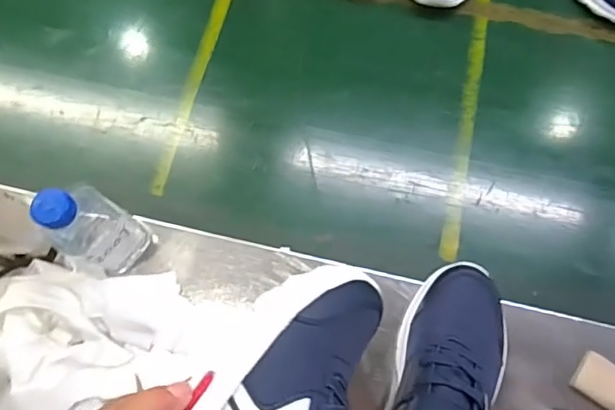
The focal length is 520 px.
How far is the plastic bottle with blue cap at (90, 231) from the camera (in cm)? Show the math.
Edges: (36, 193), (136, 264)
Physical size ~ 12.2 cm
Apparent size = sqrt((136 - 36)**2 + (264 - 193)**2) = 123 px
Distance from the camera = focal length * physical size / apparent size = 520 * 12.2 / 123 = 51.6 cm
